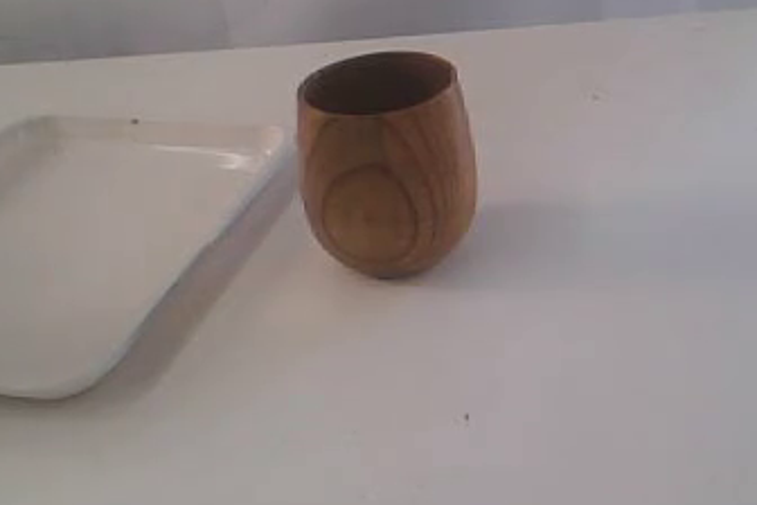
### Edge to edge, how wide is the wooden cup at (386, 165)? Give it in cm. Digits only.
7.4

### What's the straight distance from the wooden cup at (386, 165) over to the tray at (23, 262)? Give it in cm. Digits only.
20.0

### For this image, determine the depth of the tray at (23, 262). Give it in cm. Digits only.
53.8

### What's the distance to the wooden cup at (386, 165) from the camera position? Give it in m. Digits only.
0.443

